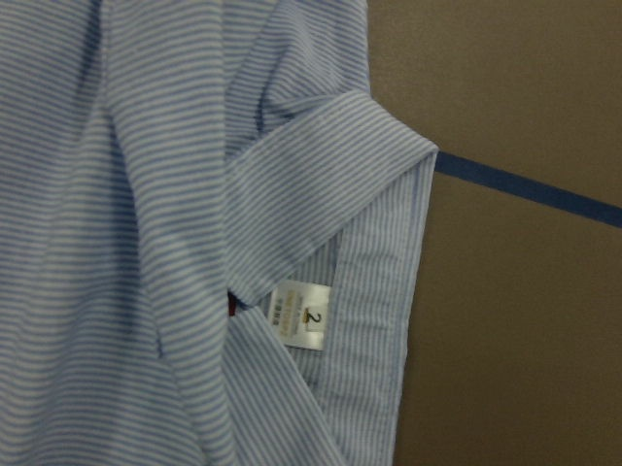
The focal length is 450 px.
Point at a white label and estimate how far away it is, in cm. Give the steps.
Position in the image: (298, 305)
Opposite edges: (293, 346), (302, 283)
Size in the image = √((302 − 293)² + (346 − 283)²) = 64 px
Physical size ≈ 2.5 cm
Distance from the camera = focal length × physical size ÷ size in the image = 450 × 2.5 ÷ 64 = 17.6 cm
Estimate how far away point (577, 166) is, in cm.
22.2
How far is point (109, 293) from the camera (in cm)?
16.1
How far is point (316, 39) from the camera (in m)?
0.193
